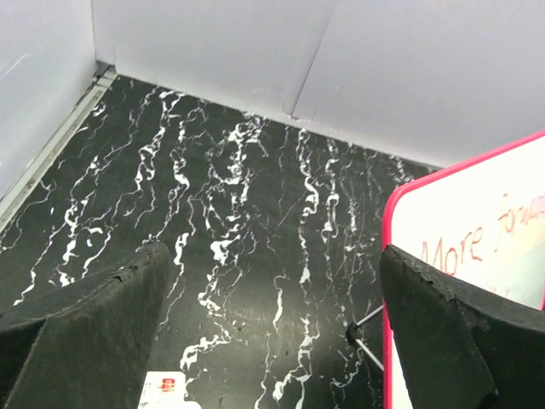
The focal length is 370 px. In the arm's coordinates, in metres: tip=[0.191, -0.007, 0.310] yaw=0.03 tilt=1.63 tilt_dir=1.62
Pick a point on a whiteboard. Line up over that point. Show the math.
Whiteboard: at (470, 217)
Spot straight below the gripper: below the picture
Offset right in the picture ~ 0.224 m
Offset up in the picture ~ 0.147 m
Picture right, in the arm's axes = (cos(yaw), sin(yaw)) = (cos(0.03), sin(0.03)) = (1.000, 0.030)
Picture up, in the arm's axes = (-sin(yaw), cos(yaw)) = (-0.030, 1.000)
Move = offset right * picture right + offset up * picture up = 0.224 * (1.000, 0.030) + 0.147 * (-0.030, 1.000) = (0.220, 0.154) m
Target = tip + move = (0.191, -0.007) + (0.220, 0.154) = (0.411, 0.147) m
Distance to move = sqrt(0.220**2 + 0.154**2) = 0.269 m
Lined up before moving (within 0.02 m)? 0.269 >= 0.02, so no
